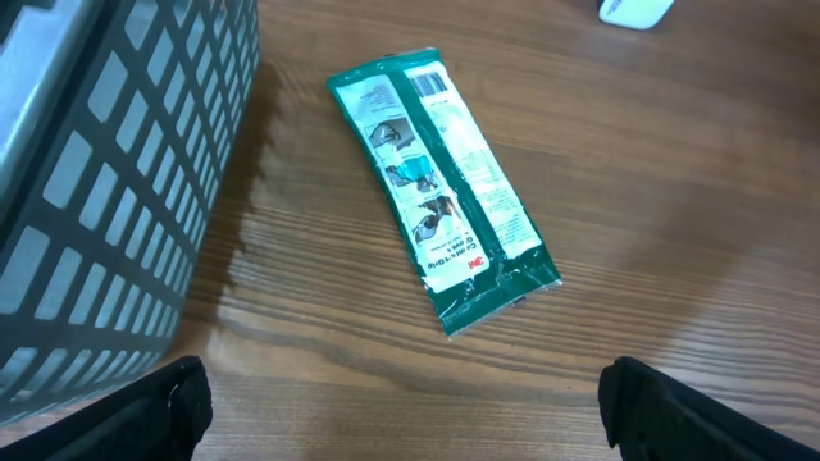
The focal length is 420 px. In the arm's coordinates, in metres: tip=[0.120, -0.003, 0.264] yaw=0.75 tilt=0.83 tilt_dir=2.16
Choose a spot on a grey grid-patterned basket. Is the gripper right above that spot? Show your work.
Grey grid-patterned basket: at (106, 223)
Spot straight below the gripper: (353, 383)
Offset right in the picture ~ -0.126 m
Offset up in the picture ~ 0.067 m
Picture right, in the arm's axes = (cos(yaw), sin(yaw)) = (cos(0.75), sin(0.75)) = (0.732, 0.682)
Picture up, in the arm's axes = (-sin(yaw), cos(yaw)) = (-0.682, 0.732)
Move = offset right * picture right + offset up * picture up = -0.126 * (0.732, 0.682) + 0.067 * (-0.682, 0.732) = (-0.138, -0.037) m
New position = tip + move = (0.120, -0.003) + (-0.138, -0.037) = (-0.018, -0.040) m
Distance to move = sqrt((-0.138)**2 + (-0.037)**2) = 0.143 m
Lined up (within 0.02 m)? 0.143 >= 0.02, so no
